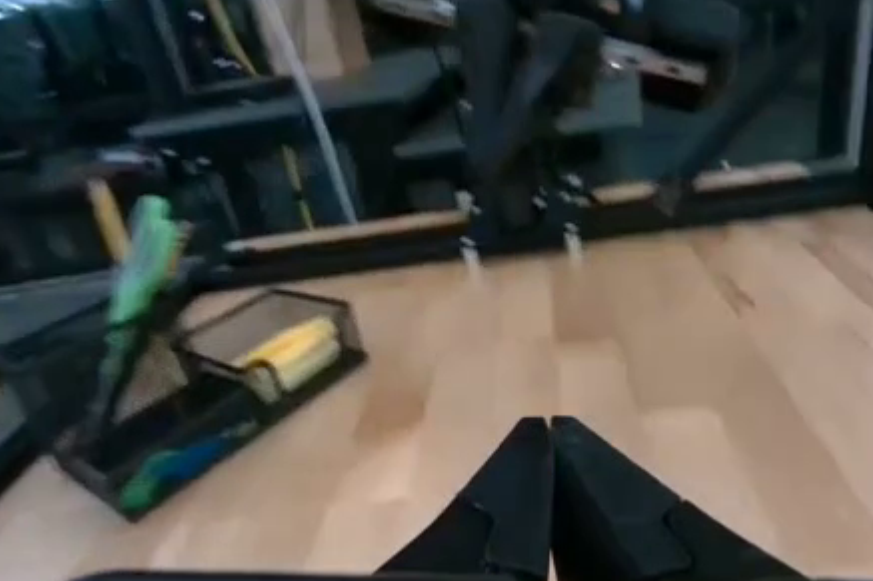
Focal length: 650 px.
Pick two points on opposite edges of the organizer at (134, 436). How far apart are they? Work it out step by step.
True size ≈ 20.9 cm
Edge pixels: (50, 450), (284, 290)
Size in pixels = √((284 − 50)² + (450 − 290)²) = 283 px
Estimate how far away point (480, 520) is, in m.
0.068
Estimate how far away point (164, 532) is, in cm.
37.9
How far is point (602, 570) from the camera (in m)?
0.072
